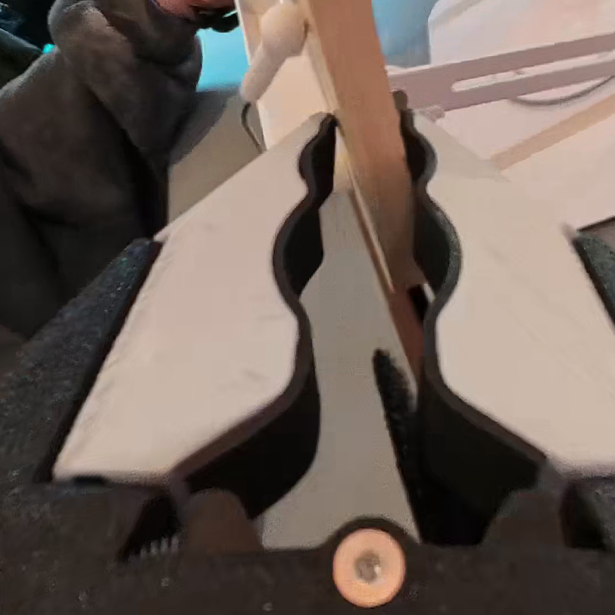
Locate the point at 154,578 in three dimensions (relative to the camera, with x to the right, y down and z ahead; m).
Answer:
(-0.012, 0.021, 0.058)

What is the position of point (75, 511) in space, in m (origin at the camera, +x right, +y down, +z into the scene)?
(-0.022, 0.018, 0.068)

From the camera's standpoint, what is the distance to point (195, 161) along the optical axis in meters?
0.521

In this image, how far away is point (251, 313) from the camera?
0.277ft

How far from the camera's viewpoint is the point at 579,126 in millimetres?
263

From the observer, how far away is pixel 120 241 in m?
0.574

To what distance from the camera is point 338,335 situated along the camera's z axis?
0.319m

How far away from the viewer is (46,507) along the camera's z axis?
0.069 meters

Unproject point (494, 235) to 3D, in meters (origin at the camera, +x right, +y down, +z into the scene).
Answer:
(0.029, -0.012, 0.092)

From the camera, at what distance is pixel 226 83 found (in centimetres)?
55.4

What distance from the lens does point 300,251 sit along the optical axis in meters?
0.102

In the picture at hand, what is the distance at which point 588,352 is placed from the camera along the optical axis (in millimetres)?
75
